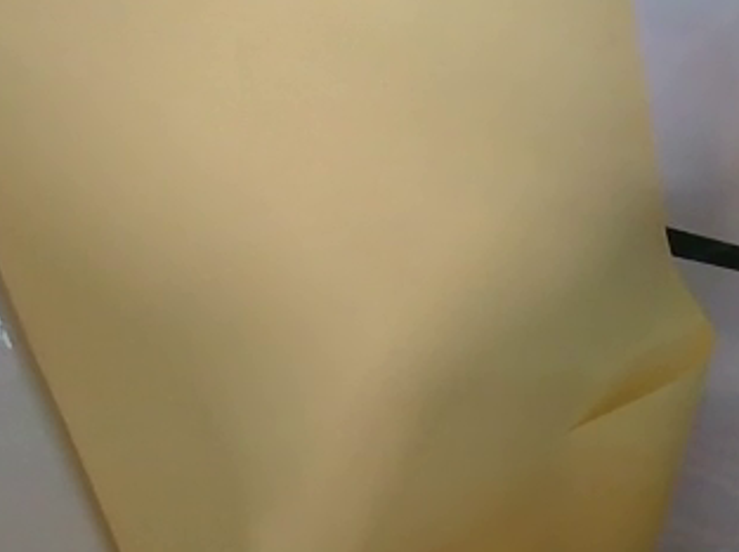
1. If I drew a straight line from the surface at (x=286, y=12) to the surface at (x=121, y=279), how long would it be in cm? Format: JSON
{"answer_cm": 3.2}
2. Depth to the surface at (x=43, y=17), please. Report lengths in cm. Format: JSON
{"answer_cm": 7.8}
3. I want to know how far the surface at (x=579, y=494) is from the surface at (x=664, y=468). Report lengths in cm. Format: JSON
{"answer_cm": 2.1}
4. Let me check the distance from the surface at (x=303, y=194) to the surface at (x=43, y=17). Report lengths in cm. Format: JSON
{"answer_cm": 3.1}
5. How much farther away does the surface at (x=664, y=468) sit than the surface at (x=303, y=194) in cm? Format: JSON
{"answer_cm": 4.6}
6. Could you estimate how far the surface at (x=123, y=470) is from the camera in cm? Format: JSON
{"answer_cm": 8.5}
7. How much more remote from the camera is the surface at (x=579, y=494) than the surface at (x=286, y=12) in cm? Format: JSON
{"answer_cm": 3.5}
